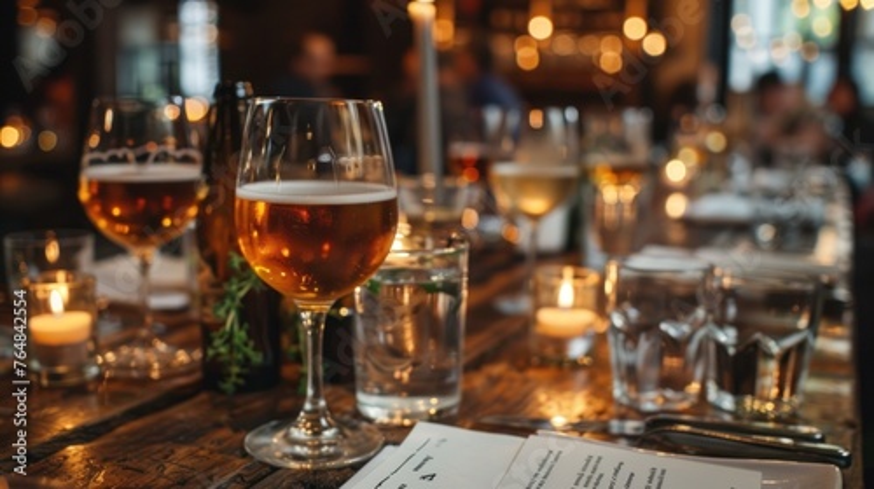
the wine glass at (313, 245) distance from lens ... 75.6 centimeters
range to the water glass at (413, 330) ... 84.3 centimeters
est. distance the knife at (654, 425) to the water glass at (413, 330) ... 14.9 centimeters
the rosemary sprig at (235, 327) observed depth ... 87.0 centimeters
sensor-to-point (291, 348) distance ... 89.2 centimeters
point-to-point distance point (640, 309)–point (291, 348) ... 21.8 centimeters
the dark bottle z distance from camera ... 87.4 centimeters
